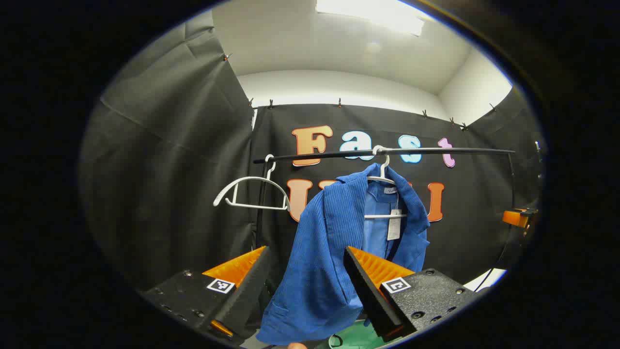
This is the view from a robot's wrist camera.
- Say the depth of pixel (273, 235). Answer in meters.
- 0.960 m
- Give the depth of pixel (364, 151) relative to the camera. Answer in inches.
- 14.8 in
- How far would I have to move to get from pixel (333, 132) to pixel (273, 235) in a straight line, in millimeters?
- 899 mm
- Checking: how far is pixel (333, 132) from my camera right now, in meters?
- 1.022 m
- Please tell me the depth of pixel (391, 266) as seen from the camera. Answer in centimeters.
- 9.2 cm
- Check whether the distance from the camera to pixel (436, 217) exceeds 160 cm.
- Nope
